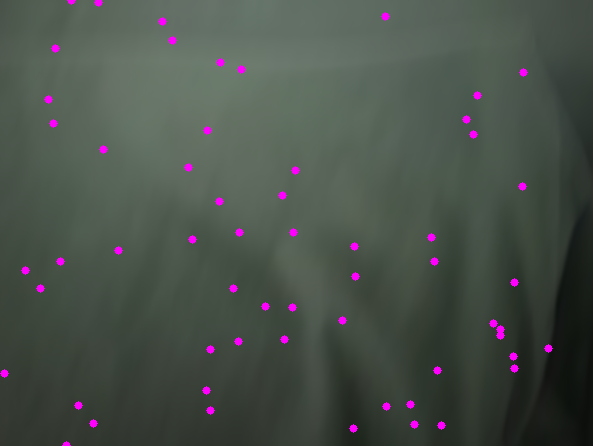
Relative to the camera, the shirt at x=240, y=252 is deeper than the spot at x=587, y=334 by four centimetres.
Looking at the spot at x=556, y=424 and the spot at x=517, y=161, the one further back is the spot at x=517, y=161.
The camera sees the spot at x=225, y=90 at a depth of thirty centimetres.
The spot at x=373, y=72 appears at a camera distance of twenty-nine centimetres.
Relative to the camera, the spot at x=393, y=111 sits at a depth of twenty-eight centimetres.
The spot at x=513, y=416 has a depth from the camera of twenty-one centimetres.
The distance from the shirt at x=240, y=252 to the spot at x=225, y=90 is eight centimetres.
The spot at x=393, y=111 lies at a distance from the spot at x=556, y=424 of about thirteen centimetres.
